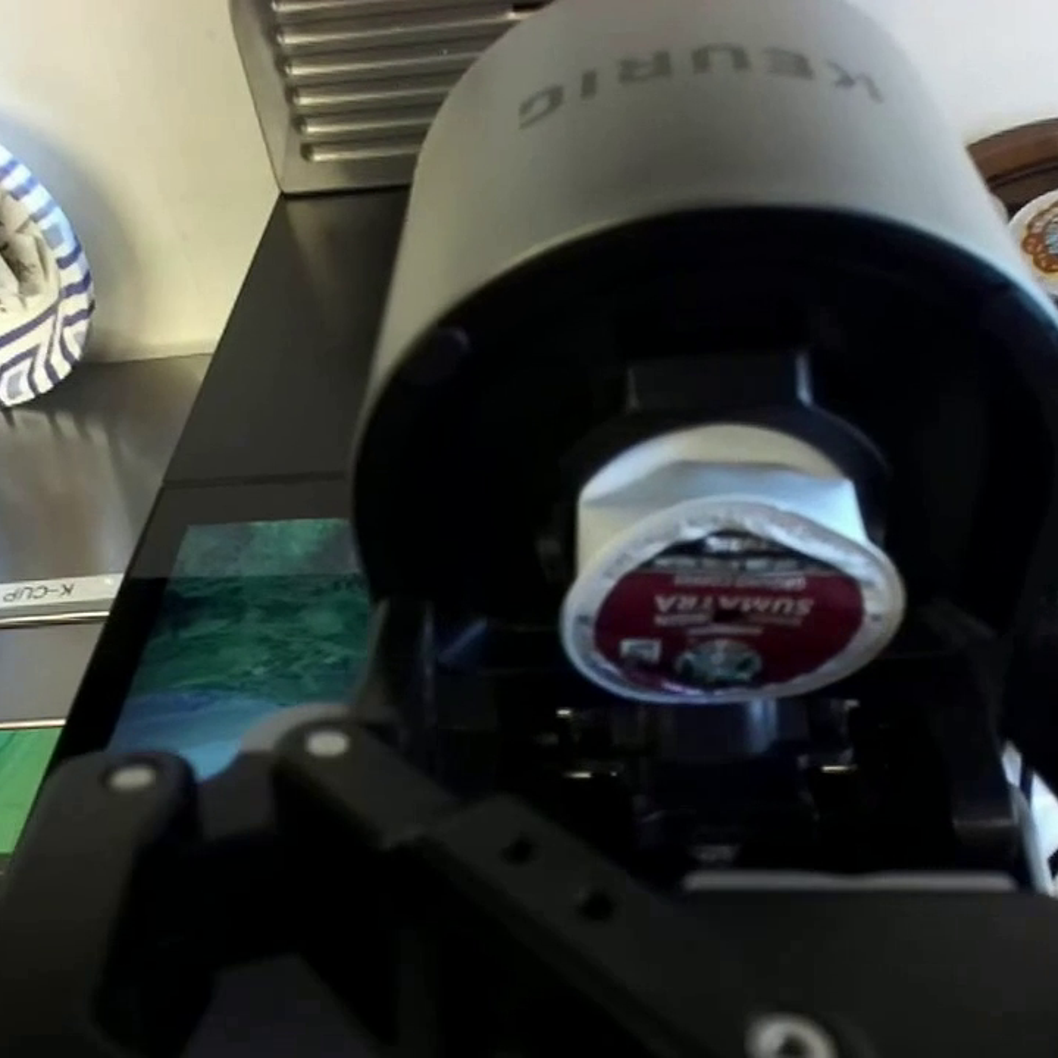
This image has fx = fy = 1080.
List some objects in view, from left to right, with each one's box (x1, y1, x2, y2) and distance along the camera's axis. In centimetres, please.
- silver metal vent: [232, 0, 547, 194]; 38.7 cm
- maroon coffee pod: [560, 425, 904, 705]; 15.8 cm

